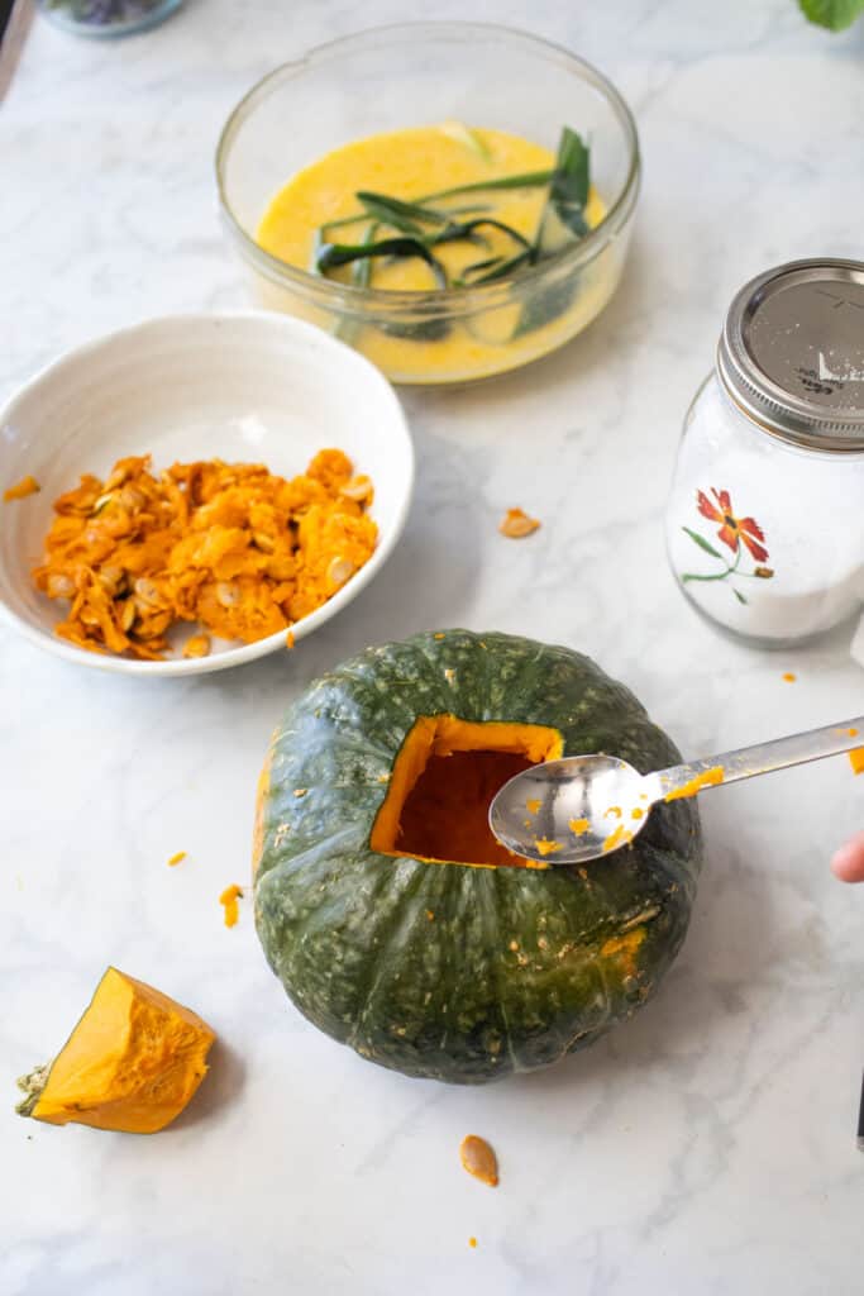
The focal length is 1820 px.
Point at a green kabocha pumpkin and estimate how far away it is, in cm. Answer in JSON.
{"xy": [437, 867], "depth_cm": 63.7}
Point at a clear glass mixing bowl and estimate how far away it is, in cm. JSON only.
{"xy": [434, 96], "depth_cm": 97.8}
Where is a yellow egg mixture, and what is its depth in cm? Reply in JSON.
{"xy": [415, 182], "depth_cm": 92.8}
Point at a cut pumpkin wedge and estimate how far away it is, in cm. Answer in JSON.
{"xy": [122, 1062], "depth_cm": 67.1}
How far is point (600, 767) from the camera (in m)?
0.660
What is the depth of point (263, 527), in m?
0.797
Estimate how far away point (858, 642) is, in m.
0.773
